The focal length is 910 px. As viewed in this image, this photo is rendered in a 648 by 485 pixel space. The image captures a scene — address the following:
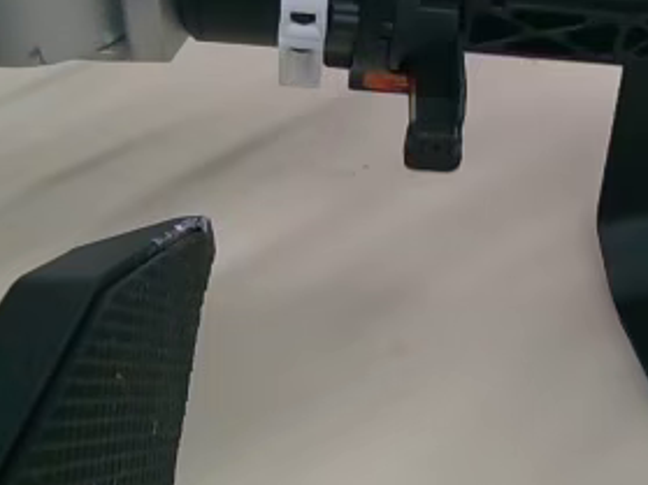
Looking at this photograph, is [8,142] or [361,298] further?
[8,142]

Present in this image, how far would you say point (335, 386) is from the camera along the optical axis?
272 millimetres

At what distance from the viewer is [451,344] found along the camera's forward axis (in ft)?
0.91

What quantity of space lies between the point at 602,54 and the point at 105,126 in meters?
0.22

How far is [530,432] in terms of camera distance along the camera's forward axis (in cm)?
25.5

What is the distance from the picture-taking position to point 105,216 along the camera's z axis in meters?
0.33

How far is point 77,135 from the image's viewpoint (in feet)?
1.19

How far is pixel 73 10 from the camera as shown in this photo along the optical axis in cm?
20.3

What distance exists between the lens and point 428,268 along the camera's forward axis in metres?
0.30

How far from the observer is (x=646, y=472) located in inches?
9.53

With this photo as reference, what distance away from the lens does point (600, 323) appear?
0.28 metres

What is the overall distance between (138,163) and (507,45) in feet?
0.59

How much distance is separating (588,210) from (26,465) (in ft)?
0.88

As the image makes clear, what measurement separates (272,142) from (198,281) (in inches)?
9.85

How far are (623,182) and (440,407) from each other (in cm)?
8.4

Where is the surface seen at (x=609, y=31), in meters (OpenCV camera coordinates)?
(0.066, -0.049, 0.203)

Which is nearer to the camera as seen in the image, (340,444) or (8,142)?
(340,444)

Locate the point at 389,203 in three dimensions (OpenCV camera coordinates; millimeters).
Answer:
(23, -14, 321)

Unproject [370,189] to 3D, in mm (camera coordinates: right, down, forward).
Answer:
(17, -19, 327)

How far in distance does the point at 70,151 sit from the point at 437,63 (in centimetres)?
19.5
